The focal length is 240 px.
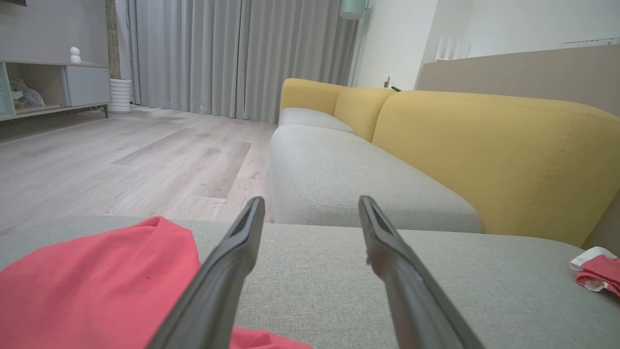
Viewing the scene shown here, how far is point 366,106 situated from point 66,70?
2.309 metres

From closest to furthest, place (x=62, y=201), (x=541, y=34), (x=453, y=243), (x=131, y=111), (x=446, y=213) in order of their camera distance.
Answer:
(x=453, y=243), (x=446, y=213), (x=62, y=201), (x=541, y=34), (x=131, y=111)

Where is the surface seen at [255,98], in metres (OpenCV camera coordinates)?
(-0.777, -1.255, 3.384)

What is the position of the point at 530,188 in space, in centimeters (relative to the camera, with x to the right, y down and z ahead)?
(58.7, 0.7, 60.8)

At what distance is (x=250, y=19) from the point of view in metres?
3.002

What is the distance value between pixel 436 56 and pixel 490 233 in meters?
1.449

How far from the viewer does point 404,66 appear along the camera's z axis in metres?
1.907

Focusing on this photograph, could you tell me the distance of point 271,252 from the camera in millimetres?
308

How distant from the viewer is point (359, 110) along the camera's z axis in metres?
1.911

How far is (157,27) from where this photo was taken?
2890 mm

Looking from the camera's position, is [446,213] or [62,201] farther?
[62,201]

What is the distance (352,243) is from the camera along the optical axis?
1.177ft

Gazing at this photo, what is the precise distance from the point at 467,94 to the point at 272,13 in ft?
9.848

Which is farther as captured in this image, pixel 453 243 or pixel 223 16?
pixel 223 16

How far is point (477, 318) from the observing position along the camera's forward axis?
24.4 cm

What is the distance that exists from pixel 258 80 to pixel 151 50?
1393mm

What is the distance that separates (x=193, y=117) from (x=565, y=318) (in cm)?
343.9

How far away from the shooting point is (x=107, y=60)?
95.28 inches

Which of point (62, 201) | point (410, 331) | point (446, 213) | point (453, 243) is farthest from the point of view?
point (62, 201)

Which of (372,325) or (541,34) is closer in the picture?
(372,325)

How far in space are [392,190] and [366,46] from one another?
2792 mm

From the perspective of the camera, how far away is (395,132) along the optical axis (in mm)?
1337

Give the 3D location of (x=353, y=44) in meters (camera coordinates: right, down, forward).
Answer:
(0.613, -1.984, 3.284)
